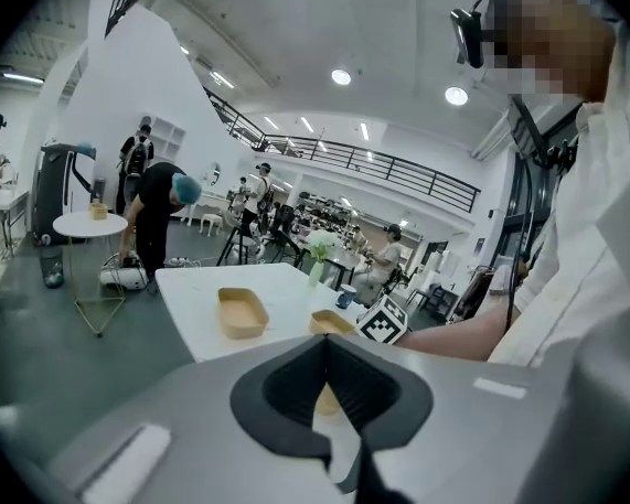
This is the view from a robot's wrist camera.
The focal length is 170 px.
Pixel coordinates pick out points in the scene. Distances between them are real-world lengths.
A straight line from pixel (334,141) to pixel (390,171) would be 208 cm long.
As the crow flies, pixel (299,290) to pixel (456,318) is 324 cm.
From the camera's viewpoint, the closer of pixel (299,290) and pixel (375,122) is pixel (299,290).
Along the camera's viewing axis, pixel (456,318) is 232 cm out.
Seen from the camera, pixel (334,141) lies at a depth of 474 cm.
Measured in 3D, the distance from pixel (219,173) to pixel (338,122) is 388 cm.
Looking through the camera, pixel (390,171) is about 400 cm away.
